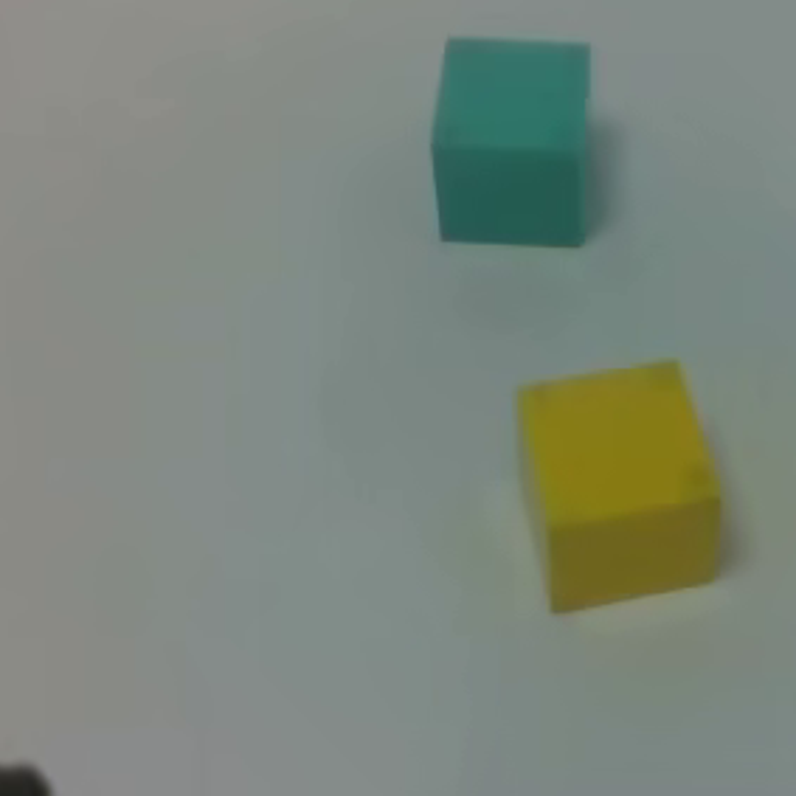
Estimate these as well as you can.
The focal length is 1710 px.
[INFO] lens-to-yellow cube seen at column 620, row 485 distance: 39.6 centimeters
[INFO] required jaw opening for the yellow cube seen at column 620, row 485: 4.4 centimeters
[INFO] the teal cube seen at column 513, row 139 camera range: 47.1 centimeters
